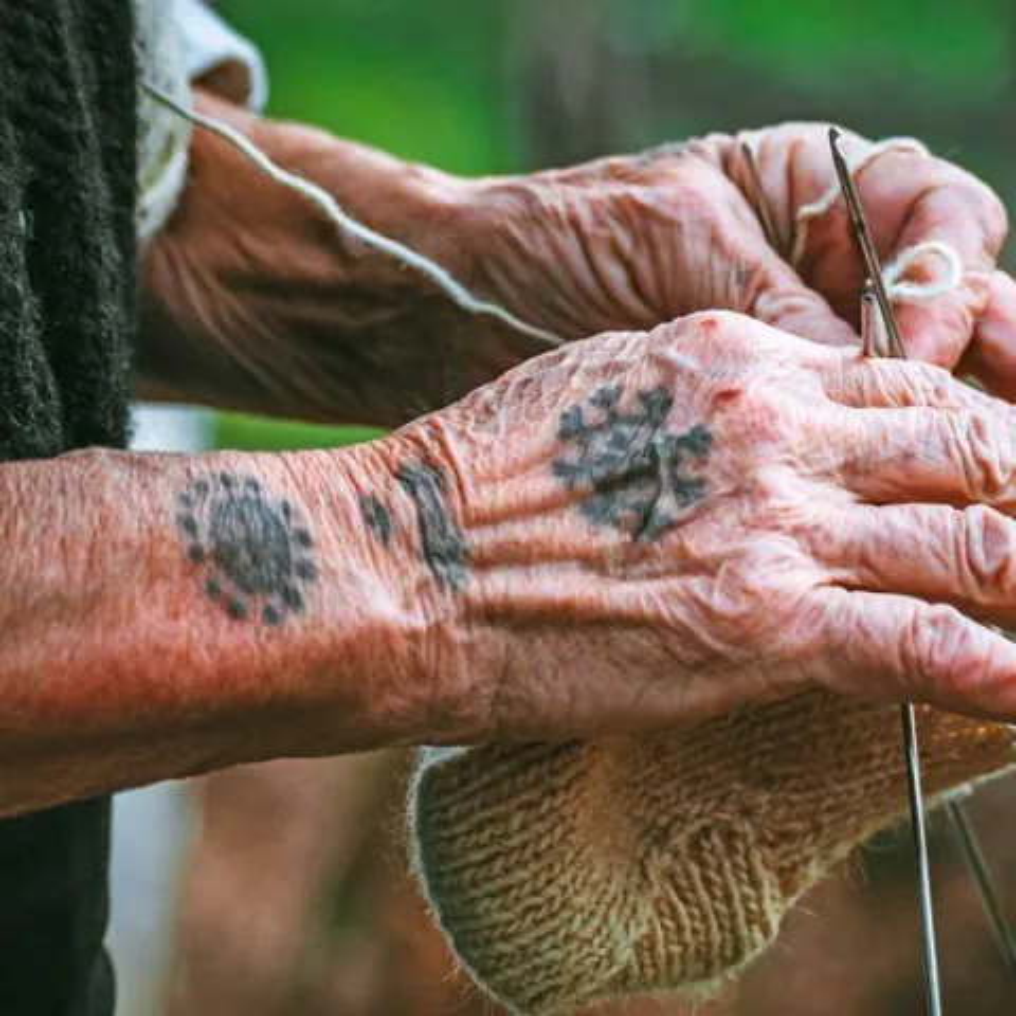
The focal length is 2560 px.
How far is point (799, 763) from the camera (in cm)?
55.2
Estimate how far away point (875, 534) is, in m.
0.49
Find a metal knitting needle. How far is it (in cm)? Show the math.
Pixel: (866, 246)
Edge pixels: (830, 128), (902, 358)
Size in pixels = sqrt((902 - 830)^2 + (358 - 128)^2) = 241 px
Physical size: about 5.0 cm
Depth = focal length * physical size / size in pixels = 2560 * 5.0 / 241 = 53.1 cm
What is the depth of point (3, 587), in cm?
46.6
